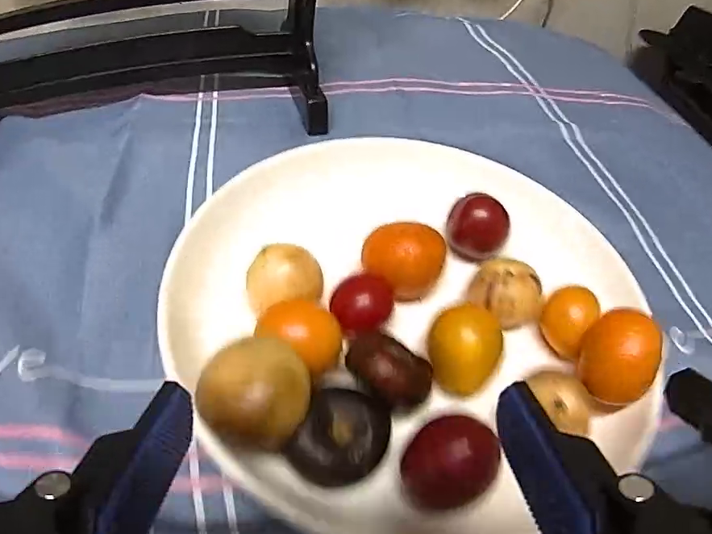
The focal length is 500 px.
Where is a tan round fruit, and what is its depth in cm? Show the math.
Pixel: (255, 392)
Edges: (203, 368), (307, 409)
Span in the image = √((307 − 203)² + (409 − 368)²) = 112 px
True span ≈ 4.0 cm
Depth = focal length × true span ÷ span in the image = 500 × 4.0 ÷ 112 = 17.9 cm
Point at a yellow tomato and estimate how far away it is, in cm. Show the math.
Pixel: (466, 348)
Edges: (442, 389), (483, 308)
Span in the image = √((483 − 442)² + (389 − 308)²) = 91 px
True span ≈ 4.0 cm
Depth = focal length × true span ÷ span in the image = 500 × 4.0 ÷ 91 = 22.0 cm
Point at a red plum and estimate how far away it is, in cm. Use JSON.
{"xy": [450, 460], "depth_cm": 16.6}
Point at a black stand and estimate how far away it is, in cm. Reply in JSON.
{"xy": [121, 64], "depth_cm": 36.4}
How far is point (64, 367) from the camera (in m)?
0.215
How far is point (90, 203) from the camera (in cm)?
29.4
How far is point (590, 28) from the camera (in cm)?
106.8
